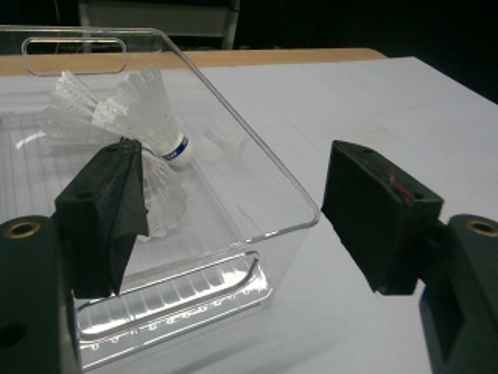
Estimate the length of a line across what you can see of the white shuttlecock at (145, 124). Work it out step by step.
Actual size ≈ 4.5 cm
Edges: (120, 135), (172, 113)
Size in the image = √((172 - 120)² + (135 - 113)²) = 56 px
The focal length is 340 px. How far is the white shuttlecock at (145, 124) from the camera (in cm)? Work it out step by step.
Depth = focal length × actual size / size in the image = 340 × 4.5 / 56 = 27.3 cm
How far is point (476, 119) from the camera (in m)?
0.486
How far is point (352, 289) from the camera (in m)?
0.233
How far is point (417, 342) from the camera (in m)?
0.212
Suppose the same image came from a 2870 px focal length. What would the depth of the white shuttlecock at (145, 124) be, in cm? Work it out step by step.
Depth = focal length × actual size / size in the image = 2870 × 4.5 / 56 = 230.6 cm
